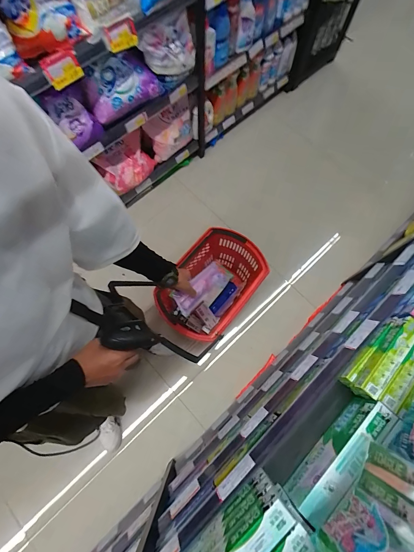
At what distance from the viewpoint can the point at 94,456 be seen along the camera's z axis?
4.441 ft

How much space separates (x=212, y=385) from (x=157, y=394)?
2.757ft

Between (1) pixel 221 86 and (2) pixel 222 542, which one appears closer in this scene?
(2) pixel 222 542

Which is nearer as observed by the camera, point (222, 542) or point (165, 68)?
point (222, 542)

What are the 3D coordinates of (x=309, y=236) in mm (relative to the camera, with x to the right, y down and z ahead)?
(749, -286, 2101)

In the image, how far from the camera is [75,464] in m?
1.333

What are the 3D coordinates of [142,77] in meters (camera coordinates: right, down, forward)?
(-0.249, -0.759, 1.102)

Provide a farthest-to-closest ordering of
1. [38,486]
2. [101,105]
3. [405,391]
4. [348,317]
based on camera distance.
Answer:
[38,486] → [101,105] → [348,317] → [405,391]

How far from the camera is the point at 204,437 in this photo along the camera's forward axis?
1.235 m

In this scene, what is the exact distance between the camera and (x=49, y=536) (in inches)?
46.37

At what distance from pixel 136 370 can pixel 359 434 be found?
101.8cm

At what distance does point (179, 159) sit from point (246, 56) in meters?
0.582

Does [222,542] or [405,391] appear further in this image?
[405,391]

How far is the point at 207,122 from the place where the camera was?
1.567 metres

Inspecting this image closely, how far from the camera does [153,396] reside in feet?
4.275

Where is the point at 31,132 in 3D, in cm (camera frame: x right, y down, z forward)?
(-15.3, -12.5, 25.0)

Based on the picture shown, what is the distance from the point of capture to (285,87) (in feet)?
6.049

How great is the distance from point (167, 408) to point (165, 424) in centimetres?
6.8

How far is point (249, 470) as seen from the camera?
0.579 meters

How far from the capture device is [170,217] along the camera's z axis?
187.6cm

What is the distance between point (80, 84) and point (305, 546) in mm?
1379

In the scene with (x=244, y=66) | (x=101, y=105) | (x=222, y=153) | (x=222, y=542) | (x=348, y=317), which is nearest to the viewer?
(x=222, y=542)

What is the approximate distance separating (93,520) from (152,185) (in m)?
1.582
